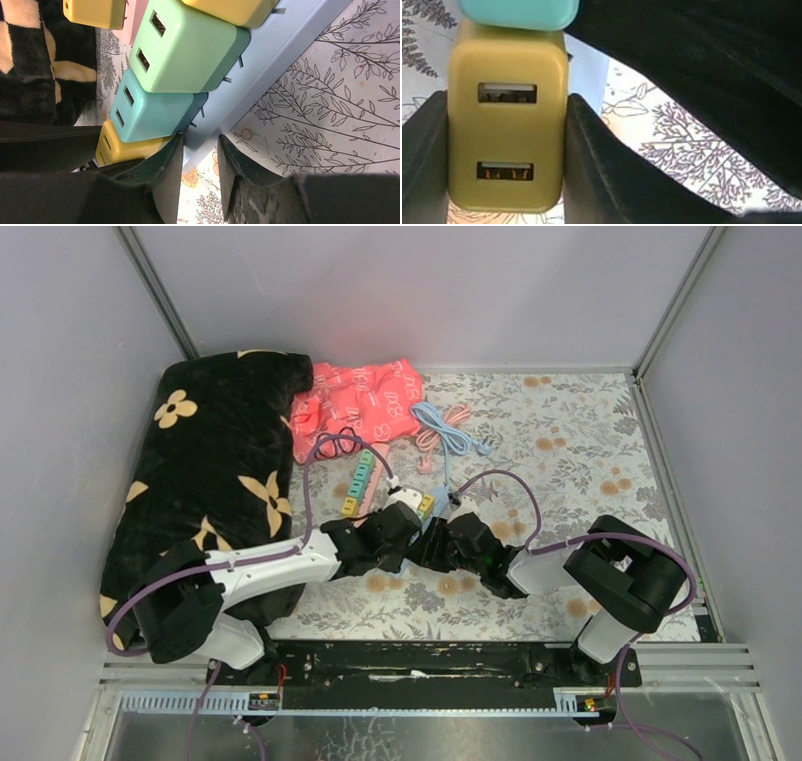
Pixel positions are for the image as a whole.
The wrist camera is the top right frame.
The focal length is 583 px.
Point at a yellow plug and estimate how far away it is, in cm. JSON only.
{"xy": [506, 123], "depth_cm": 12.7}
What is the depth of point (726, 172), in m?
0.21
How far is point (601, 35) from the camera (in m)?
0.15
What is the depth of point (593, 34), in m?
0.15
